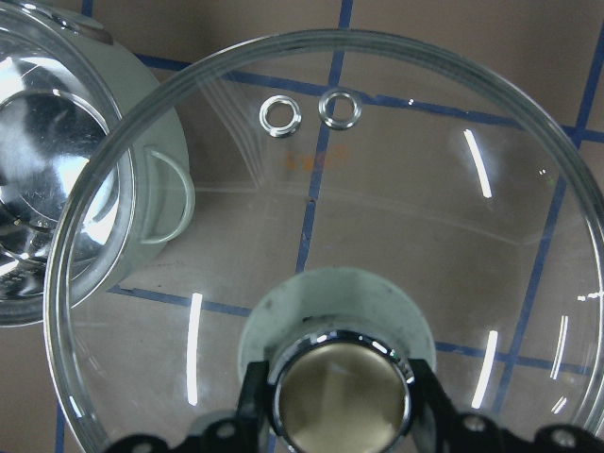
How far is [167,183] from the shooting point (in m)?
0.345

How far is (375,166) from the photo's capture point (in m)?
0.425

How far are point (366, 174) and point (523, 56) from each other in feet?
0.576

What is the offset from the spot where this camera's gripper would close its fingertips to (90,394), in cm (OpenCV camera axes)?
(-11.2, 2.1, 4.5)

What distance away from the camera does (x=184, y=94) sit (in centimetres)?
18.6

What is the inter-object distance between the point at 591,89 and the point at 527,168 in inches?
3.49

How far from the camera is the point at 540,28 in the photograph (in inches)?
15.41

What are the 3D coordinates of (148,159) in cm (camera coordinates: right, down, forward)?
(-11.3, -5.1, 32.0)

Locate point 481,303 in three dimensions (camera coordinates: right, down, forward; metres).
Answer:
(0.183, 0.077, 0.449)

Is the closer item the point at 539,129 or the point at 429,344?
the point at 429,344

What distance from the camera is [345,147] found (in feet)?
1.387

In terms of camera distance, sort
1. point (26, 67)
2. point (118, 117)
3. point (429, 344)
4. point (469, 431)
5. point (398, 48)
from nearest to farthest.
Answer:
1. point (469, 431)
2. point (429, 344)
3. point (398, 48)
4. point (118, 117)
5. point (26, 67)

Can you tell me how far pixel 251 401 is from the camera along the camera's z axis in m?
0.126

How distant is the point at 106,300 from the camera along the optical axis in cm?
46.8

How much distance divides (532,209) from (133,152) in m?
0.364

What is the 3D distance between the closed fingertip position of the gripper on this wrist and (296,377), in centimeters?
4.0

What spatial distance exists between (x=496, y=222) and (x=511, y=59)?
151mm

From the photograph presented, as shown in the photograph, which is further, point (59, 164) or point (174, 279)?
point (174, 279)

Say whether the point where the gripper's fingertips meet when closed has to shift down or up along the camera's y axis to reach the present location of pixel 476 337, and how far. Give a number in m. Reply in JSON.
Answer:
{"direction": "down", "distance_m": 0.056}

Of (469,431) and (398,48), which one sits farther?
(398,48)

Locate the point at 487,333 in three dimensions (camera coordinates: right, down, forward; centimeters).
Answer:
(19.2, 11.0, 45.5)

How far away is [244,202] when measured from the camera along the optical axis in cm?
43.9

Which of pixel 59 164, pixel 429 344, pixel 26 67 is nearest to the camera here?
pixel 429 344

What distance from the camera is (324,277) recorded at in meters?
0.149

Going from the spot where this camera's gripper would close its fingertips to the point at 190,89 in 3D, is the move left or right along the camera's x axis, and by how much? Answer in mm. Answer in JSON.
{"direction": "left", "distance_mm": 60}

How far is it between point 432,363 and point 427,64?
0.387 ft

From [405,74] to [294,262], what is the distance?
0.691 ft
